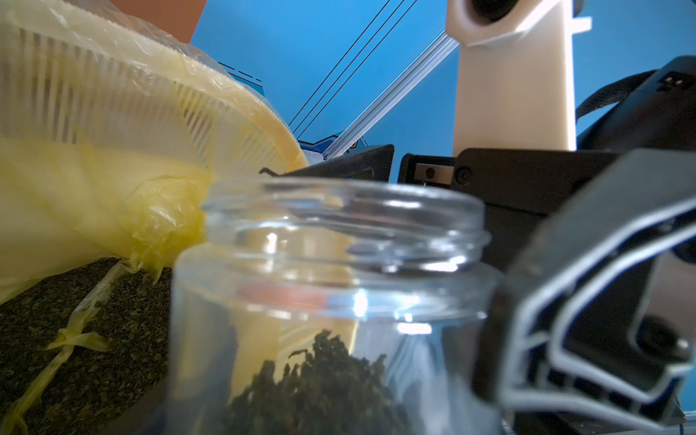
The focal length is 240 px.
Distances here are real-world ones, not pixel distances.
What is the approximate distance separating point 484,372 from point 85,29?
0.24 meters

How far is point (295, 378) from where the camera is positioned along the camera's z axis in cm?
6.2

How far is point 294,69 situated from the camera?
0.57 m

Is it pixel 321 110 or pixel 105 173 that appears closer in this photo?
pixel 105 173

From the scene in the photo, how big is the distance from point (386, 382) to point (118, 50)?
0.744 feet

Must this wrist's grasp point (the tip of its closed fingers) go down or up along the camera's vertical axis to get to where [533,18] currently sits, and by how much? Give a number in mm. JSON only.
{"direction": "up", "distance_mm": 121}

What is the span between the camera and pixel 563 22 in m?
0.09

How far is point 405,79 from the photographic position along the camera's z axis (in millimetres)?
782

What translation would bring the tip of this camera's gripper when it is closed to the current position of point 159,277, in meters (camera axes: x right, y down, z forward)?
(-0.248, 0.031, 0.238)

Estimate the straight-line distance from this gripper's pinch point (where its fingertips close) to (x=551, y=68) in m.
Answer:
0.13

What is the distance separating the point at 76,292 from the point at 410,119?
85.2 cm

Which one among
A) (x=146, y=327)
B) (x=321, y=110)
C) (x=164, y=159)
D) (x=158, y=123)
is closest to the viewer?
(x=158, y=123)

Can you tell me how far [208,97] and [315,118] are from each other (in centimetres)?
59.0

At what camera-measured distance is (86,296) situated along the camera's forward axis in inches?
11.00

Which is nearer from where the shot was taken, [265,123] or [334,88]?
[265,123]

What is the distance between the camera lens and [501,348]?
0.117 feet

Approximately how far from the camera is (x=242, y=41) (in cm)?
46.4

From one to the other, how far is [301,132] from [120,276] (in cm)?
60.5

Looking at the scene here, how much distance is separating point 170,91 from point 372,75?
2.121 ft

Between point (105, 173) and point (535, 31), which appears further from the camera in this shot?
point (105, 173)

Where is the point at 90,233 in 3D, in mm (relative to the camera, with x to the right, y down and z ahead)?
(-258, 20, 250)

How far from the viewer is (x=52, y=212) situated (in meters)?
0.21

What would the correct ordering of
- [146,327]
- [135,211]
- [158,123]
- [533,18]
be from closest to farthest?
[533,18] → [158,123] → [135,211] → [146,327]

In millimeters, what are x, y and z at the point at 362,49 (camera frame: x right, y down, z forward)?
(57, -392, 620)

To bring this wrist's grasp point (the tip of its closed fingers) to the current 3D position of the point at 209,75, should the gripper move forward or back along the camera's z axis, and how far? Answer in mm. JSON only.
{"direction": "forward", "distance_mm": 103}

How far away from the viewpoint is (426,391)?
0.06 meters

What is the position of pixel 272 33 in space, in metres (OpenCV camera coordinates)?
(-0.134, -0.332, 0.478)
